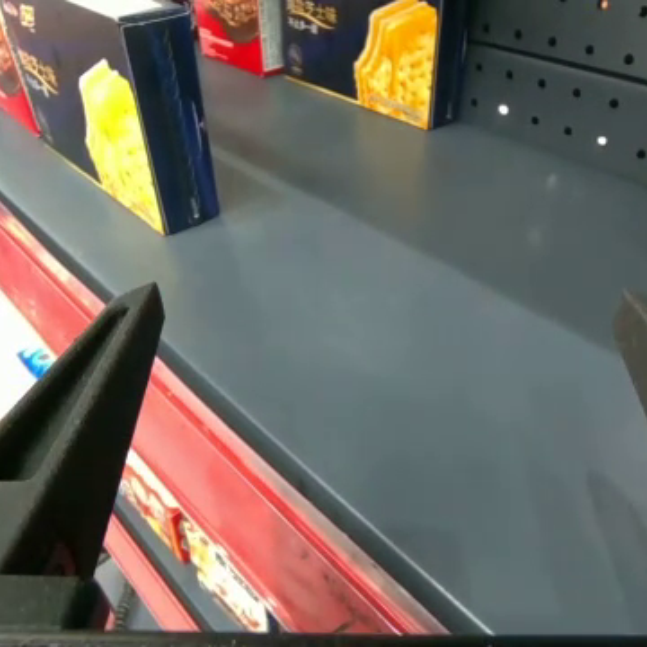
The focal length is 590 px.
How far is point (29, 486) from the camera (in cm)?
7.6
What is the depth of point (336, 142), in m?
0.417
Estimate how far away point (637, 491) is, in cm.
20.9
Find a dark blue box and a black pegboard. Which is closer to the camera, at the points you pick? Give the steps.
Dark blue box: at (106, 56), depth: about 26.7 cm
Black pegboard: at (637, 128), depth: about 37.1 cm
Comparison: 26.7 < 37.1
Answer: dark blue box
